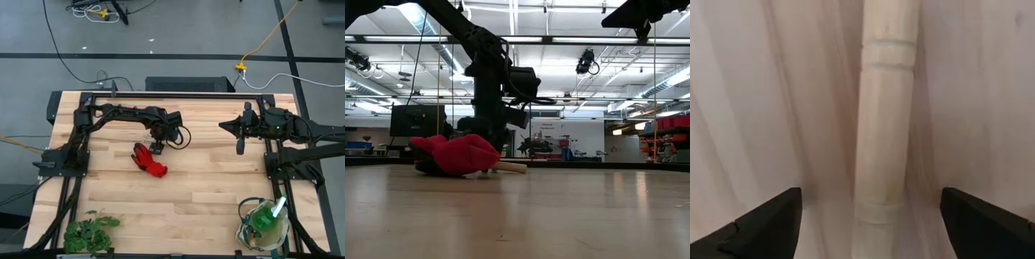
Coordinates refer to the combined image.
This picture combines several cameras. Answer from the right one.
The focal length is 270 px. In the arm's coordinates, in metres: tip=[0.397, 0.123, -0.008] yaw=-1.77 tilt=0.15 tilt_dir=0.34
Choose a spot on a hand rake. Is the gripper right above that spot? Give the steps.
Hand rake: pixel (884, 144)
Spot straight below the gripper: (874, 202)
Error right in the image: about 0.003 m
Error up in the image: about 0.026 m
Image right, in the arm's axes = (cos(yaw), sin(yaw)) = (cos(-1.77), sin(-1.77)) = (-0.198, -0.980)
Image up, in the arm's axes = (-sin(yaw), cos(yaw)) = (0.980, -0.198)
Move = error right * image right + error up * image up = 0.003 * (-0.198, -0.980) + 0.026 * (0.980, -0.198) = (0.025, -0.008) m
New position = tip + move = (0.397, 0.123) + (0.025, -0.008) = (0.422, 0.115) m
Length of the move = sqrt(0.025^2 + (-0.008)^2) = 0.026 m
Lined up (within 0.02 m)? 0.026 >= 0.02, so no
